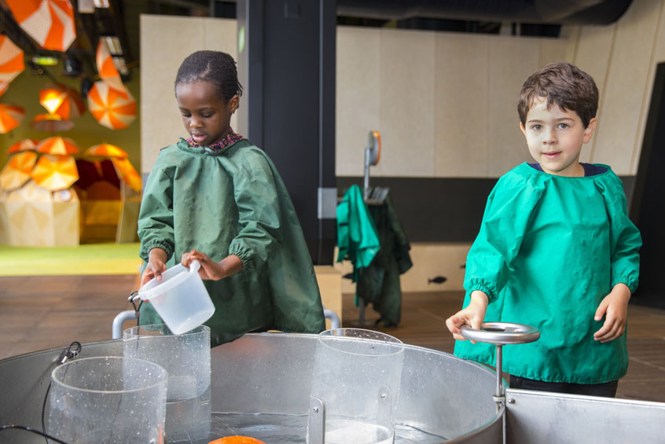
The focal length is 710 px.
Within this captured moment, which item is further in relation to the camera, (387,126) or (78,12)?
(78,12)

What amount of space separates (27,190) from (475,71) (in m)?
7.23

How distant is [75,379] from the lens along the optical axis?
760mm

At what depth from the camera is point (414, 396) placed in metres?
0.97

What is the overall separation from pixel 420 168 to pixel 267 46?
139 inches

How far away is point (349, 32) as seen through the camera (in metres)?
6.85

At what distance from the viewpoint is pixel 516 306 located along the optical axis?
4.01 ft

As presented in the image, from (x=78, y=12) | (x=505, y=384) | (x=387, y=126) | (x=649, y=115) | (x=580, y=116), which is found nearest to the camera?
(x=505, y=384)

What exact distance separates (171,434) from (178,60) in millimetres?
6147

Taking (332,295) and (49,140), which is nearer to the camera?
(332,295)

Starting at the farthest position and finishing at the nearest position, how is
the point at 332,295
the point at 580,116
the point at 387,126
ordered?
1. the point at 387,126
2. the point at 332,295
3. the point at 580,116

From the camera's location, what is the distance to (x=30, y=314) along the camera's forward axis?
470 cm

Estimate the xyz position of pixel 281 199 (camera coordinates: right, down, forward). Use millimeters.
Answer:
(-95, -41, 1335)

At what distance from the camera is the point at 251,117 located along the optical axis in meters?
3.79

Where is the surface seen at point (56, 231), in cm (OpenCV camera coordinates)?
(-420, 14, 1093)

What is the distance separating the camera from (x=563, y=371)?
1.20 meters

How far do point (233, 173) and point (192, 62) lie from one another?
8.5 inches

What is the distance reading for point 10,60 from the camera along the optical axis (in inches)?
308

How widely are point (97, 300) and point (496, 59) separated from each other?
177 inches

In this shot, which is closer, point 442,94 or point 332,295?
point 332,295

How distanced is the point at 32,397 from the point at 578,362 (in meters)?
0.86

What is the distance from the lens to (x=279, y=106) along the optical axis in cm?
383

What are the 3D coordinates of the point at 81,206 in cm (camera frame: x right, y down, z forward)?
(-446, -28, 1272)
